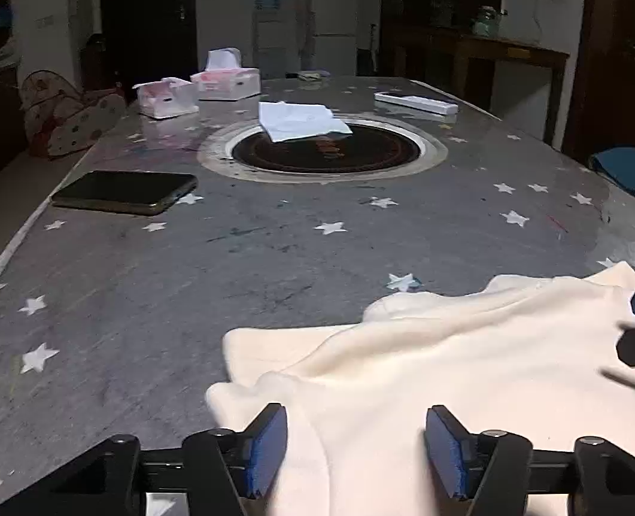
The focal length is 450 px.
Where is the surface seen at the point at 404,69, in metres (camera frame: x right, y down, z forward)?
(0.551, -1.271, 2.752)

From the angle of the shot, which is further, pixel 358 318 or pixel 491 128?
pixel 491 128

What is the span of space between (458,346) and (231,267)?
167mm

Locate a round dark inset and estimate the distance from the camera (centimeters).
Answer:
(321, 151), 54.7 centimeters

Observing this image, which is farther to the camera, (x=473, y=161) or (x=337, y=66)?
(x=337, y=66)

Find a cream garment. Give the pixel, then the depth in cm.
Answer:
[474,364], 18.7 cm

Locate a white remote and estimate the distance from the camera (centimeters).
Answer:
(416,102), 75.9 centimeters

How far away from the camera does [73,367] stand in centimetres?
22.2

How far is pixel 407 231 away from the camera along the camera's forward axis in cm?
34.8

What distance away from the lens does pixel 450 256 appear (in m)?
0.315

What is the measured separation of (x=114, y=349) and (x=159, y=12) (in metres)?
4.952

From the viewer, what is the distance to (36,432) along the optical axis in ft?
0.594

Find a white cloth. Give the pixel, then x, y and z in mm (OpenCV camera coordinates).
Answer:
(300, 121), at (-27, -206, 649)

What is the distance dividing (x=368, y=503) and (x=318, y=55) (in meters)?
4.728

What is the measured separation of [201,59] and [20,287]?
4.803 m

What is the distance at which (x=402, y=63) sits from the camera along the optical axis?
107.54 inches

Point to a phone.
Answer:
(124, 193)

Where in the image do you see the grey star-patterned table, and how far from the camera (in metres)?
(175, 274), 0.301 metres

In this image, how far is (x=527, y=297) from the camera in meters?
0.228

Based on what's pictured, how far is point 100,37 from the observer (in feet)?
12.192

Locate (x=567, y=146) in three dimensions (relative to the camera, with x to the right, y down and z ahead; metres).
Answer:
(1.471, -0.709, 2.306)

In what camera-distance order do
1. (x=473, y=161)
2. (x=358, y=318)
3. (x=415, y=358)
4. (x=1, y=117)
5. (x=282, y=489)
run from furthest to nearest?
1. (x=1, y=117)
2. (x=473, y=161)
3. (x=358, y=318)
4. (x=415, y=358)
5. (x=282, y=489)

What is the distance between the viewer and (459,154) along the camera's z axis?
536 millimetres
